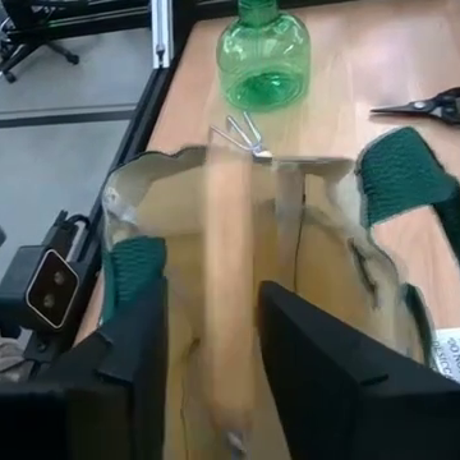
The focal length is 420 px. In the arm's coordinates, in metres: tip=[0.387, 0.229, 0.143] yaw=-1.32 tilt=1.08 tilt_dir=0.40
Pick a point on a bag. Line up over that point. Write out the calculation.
Bag: pixel (321, 203)
Where the gripper would land: (272, 441)
Error right in the image ≈ 0.035 m
Error up in the image ≈ 0.040 m
Image right, in the arm's axes = (cos(yaw), sin(yaw)) = (cos(-1.32), sin(-1.32)) = (0.248, -0.969)
Image up, in the arm's axes = (-sin(yaw), cos(yaw)) = (0.969, 0.248)
Move = error right × image right + error up × image up = 0.035 × (0.248, -0.969) + 0.040 × (0.969, 0.248) = (0.047, -0.024) m
Target = tip + move = (0.387, 0.229) + (0.047, -0.024) = (0.434, 0.205) m
Distance to move = √(0.047² + (-0.024)²) = 0.053 m
Lined up already (within 0.02 m)? 0.053 ≥ 0.02, so no
